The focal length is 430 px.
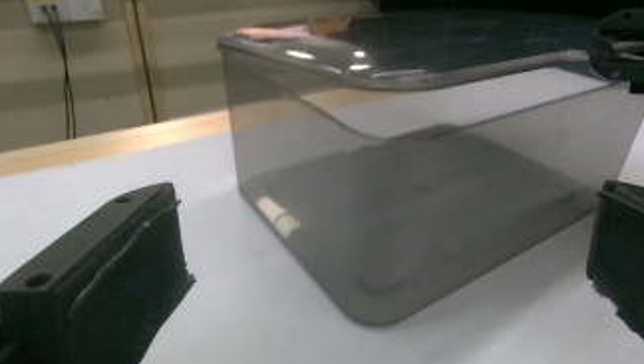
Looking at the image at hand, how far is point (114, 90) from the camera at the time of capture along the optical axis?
1.352 m

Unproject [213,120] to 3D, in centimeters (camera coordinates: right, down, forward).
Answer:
(-11.5, -6.6, 46.4)

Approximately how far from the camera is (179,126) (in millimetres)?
454

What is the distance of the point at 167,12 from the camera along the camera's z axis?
4.434 feet

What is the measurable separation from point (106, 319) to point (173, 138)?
38.0cm

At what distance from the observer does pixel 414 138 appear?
0.504 feet

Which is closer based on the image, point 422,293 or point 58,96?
point 422,293

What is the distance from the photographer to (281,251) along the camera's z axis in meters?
0.250

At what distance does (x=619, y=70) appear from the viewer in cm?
18.9

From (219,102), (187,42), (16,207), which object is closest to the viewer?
(16,207)

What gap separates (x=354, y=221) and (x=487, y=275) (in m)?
0.100

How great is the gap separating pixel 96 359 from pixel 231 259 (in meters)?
0.180

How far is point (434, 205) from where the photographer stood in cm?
17.4

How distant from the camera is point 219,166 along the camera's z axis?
1.093 feet

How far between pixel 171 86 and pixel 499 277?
1425 mm

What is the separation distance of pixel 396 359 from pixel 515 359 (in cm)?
5.3

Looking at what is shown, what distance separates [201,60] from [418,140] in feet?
4.784

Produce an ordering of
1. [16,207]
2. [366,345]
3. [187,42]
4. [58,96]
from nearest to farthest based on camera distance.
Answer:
1. [366,345]
2. [16,207]
3. [58,96]
4. [187,42]

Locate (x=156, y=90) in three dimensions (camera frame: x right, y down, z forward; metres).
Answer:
(-0.548, -0.303, 1.441)

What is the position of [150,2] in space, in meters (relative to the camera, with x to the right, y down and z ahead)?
(-0.520, -0.542, 1.310)

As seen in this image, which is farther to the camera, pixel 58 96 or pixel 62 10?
pixel 58 96

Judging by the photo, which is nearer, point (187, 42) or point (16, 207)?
point (16, 207)

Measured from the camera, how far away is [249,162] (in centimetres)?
26.6
